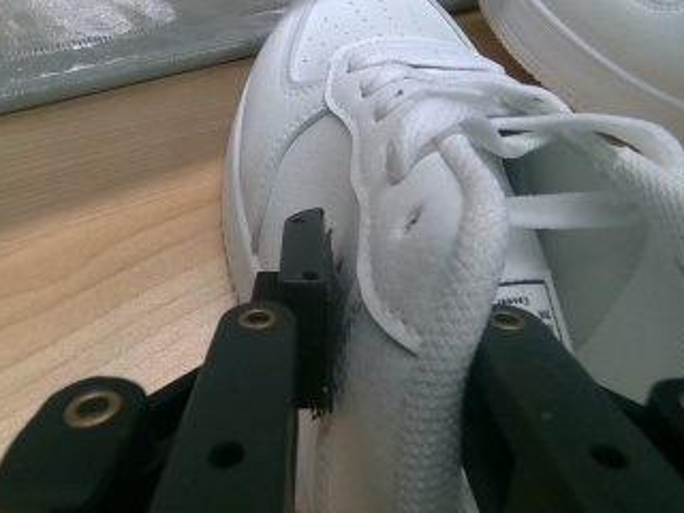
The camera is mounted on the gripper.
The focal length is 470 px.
Is point (629, 103) less than 14 centimetres away from where the picture was taken? Return a boolean.
False
In three-dimensional space, how far apart are point (473, 347) and point (490, 424)?
Around 1.2 centimetres.
Determine whether point (114, 219) is positioned farther from the camera than point (360, 375). Return a boolean.
True
I need to know: is point (473, 347) over 10 centimetres from the camera? Return a boolean.
False
How far off is point (490, 424) from whoever took this picture?
6.6 centimetres or so.
